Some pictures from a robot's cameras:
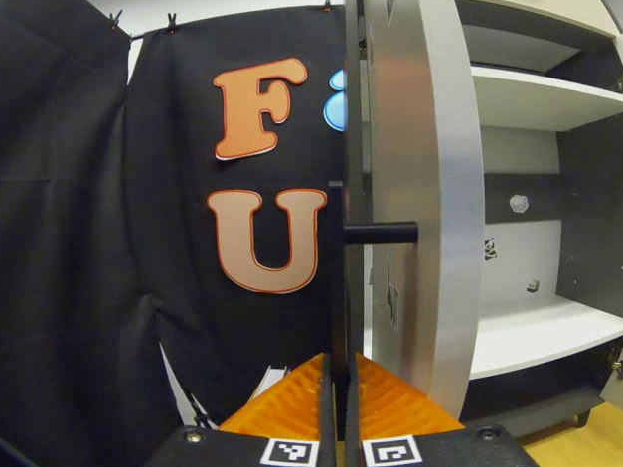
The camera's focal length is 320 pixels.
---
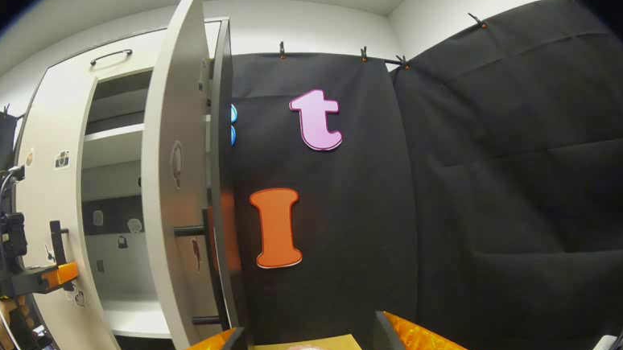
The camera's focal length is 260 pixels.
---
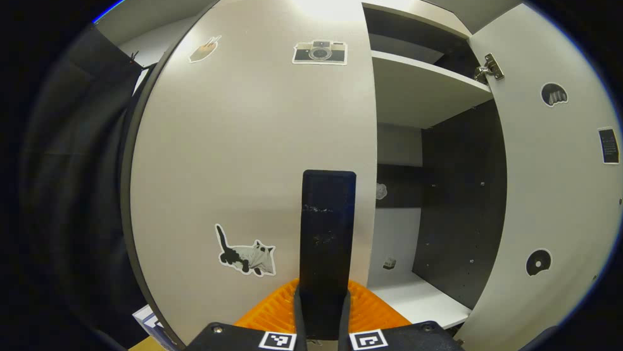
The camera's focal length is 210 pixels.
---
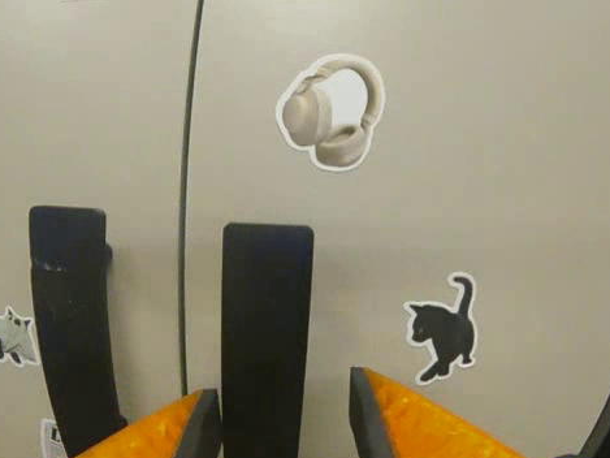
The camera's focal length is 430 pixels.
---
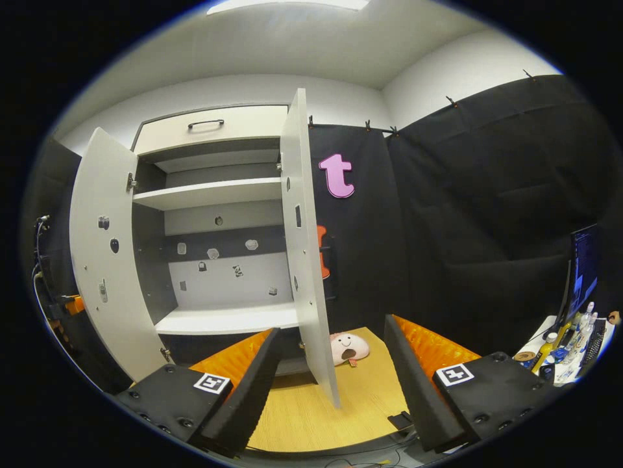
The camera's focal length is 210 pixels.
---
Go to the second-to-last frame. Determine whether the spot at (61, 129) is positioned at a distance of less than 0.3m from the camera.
yes
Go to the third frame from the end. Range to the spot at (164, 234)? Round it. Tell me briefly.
Roughly 0.16m.
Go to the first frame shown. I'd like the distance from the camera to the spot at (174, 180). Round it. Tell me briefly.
About 0.88m.
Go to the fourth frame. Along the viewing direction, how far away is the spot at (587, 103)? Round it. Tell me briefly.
Around 0.19m.
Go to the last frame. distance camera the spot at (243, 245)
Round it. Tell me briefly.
Roughly 0.84m.
